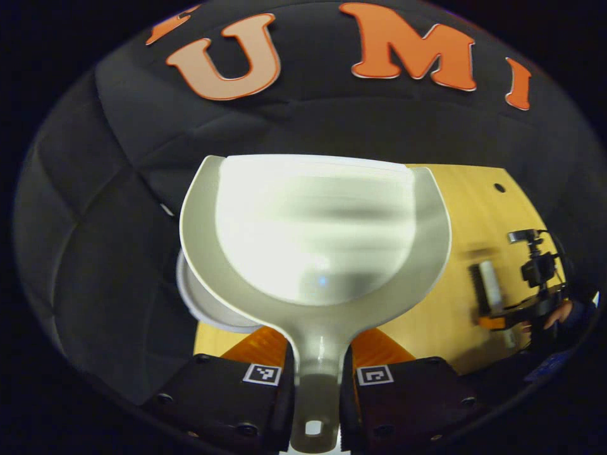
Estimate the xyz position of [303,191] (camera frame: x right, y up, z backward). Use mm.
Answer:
(0, 29, -145)

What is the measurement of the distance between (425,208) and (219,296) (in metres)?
0.155

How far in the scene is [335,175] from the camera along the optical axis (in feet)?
0.472

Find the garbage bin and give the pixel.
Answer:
(207, 309)

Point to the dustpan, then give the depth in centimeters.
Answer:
(315, 234), 14.1 centimeters

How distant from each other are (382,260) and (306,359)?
91mm

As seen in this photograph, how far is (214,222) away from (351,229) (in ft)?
0.327

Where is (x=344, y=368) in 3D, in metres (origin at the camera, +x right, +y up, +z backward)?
(0.017, -0.068, -0.065)

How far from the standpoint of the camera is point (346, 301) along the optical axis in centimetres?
12.6

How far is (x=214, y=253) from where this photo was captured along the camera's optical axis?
0.410 feet

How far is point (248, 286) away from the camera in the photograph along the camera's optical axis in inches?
4.98

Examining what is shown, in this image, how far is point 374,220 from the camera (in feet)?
0.467

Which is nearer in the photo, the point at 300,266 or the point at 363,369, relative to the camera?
the point at 363,369

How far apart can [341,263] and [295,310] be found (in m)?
0.048

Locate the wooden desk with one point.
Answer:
[460, 208]

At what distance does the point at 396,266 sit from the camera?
133mm

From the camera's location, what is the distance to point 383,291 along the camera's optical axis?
12.2 centimetres

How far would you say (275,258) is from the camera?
136mm
